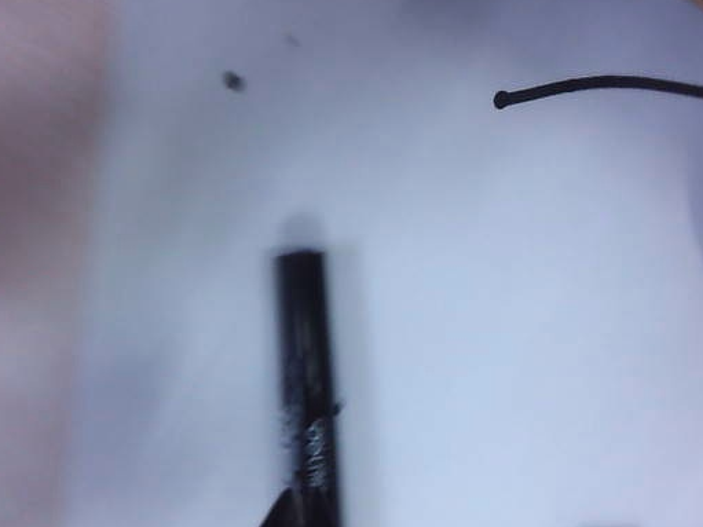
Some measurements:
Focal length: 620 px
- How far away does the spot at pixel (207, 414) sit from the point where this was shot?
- 200 millimeters
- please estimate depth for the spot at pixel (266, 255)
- 200 millimeters
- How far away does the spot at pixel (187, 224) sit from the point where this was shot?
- 200 millimeters
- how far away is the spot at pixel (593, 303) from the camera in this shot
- 200 millimeters
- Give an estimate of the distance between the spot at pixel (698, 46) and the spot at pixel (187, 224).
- 174 millimeters
